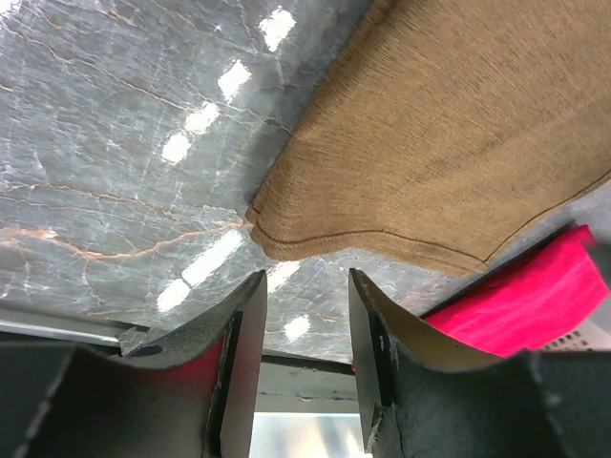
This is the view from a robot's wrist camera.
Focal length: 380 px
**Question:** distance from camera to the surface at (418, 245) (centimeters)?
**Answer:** 28 cm or so.

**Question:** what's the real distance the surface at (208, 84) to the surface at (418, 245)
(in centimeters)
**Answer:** approx 19 cm

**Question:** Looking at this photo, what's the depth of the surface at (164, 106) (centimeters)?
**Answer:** Roughly 16 cm from the viewpoint.

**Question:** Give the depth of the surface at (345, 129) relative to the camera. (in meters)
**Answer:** 0.17 m from the camera.

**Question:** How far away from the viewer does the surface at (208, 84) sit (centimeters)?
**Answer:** I'd say 15 cm.

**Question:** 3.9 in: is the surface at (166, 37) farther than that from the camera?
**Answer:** Yes.

